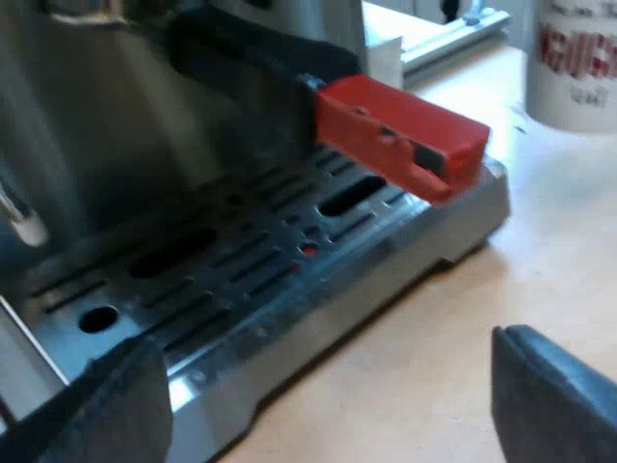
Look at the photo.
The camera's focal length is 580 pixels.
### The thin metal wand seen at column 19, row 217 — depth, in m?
0.292

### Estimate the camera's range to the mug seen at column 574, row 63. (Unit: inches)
13.4

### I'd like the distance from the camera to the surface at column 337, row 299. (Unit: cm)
31.3

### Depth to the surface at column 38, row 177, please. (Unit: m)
0.297

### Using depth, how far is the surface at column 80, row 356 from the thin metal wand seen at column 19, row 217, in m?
0.078

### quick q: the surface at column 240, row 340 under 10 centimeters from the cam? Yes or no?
No.

